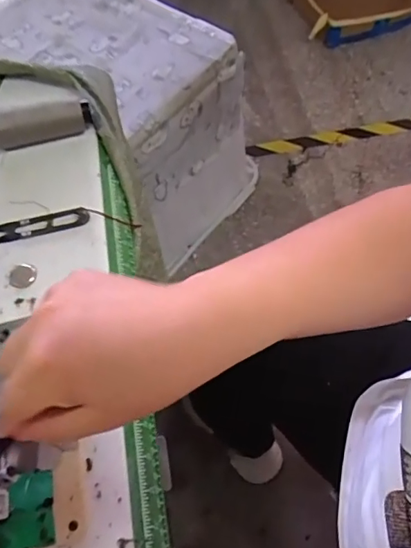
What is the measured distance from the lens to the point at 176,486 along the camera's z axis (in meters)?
1.087

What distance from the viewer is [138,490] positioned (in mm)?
393

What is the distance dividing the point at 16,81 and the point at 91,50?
56.2 centimetres

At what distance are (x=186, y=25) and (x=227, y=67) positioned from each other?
0.451 feet

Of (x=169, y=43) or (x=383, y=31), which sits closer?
(x=169, y=43)

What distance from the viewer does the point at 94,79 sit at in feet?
1.929

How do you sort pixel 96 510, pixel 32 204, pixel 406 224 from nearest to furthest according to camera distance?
pixel 406 224 < pixel 96 510 < pixel 32 204

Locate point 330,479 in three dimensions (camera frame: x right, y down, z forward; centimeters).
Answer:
(15.3, 25.1, 61.6)

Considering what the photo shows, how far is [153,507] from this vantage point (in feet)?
1.297

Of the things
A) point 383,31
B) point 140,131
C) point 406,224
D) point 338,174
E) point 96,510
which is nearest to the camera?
point 406,224

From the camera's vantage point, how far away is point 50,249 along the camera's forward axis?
19.19 inches

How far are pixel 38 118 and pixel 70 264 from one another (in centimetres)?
16.0

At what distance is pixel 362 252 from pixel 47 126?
0.365m

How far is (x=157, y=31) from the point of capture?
3.633 ft

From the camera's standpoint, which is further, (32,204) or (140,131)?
(140,131)

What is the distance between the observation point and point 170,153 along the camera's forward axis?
1080 millimetres

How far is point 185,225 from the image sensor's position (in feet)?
4.284

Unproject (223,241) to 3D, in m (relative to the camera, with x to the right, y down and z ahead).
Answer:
(0.051, -0.092, 1.384)

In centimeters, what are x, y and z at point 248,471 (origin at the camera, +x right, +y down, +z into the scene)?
(9.3, 43.2, 110.3)

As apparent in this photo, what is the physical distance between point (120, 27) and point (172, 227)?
47.7 centimetres

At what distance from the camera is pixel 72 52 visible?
1.082 m

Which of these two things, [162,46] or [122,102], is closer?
[122,102]

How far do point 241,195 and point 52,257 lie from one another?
3.422 ft
